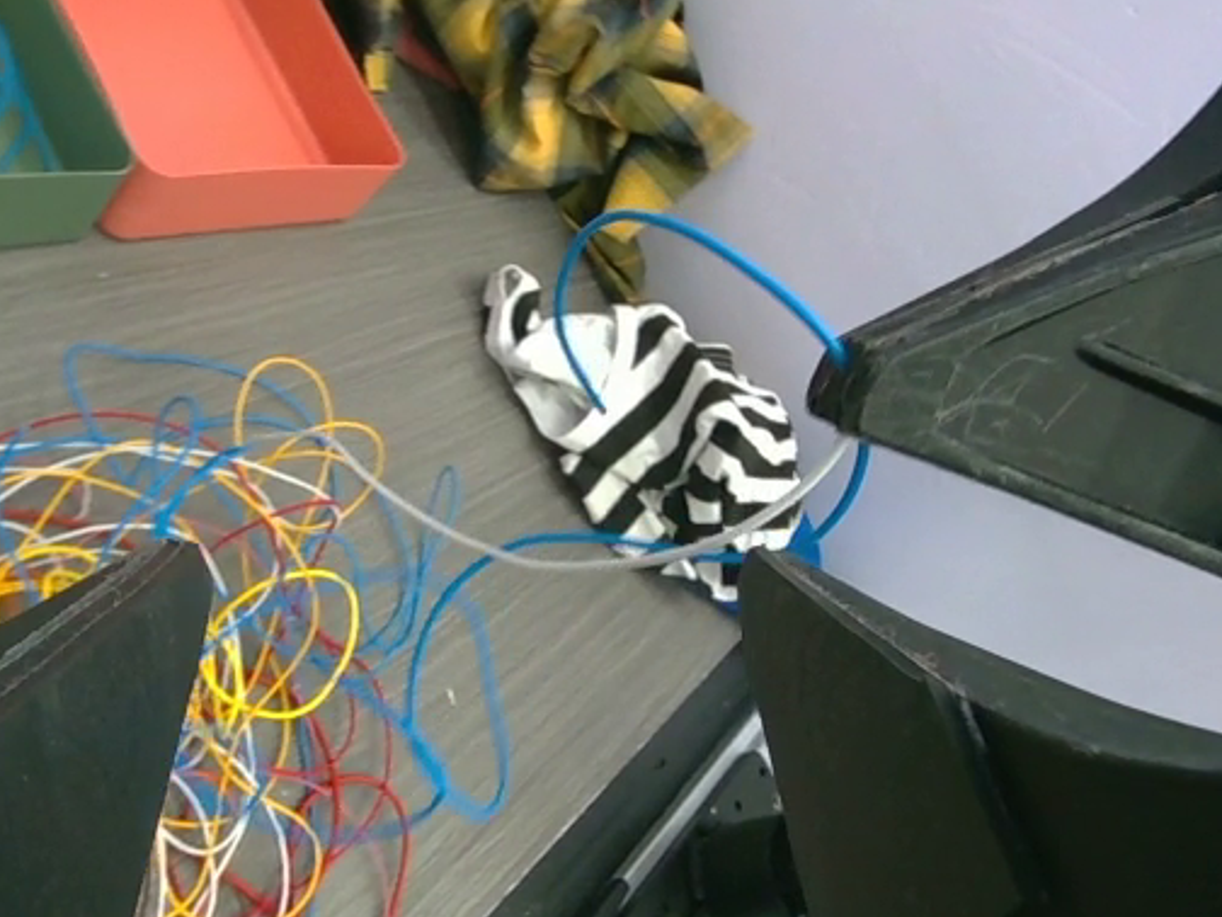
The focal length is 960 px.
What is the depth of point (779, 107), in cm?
71.7
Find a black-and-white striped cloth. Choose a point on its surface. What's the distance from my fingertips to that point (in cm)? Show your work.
Where the fingertips would meet: at (470, 568), depth ≈ 14.9 cm
Black-and-white striped cloth: at (672, 435), depth ≈ 61.7 cm
Ahead = object depth - fingertip depth = 61.7 - 14.9 = 46.8 cm
Right of the fingertips ≈ 12.0 cm
Down from the fingertips ≈ -2.9 cm
Total distance = √(ahead² + right² + down²) = √(46.8² + 12.0² + (-2.9)²) = 48.4 cm
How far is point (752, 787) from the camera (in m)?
0.620
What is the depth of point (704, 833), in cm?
56.3
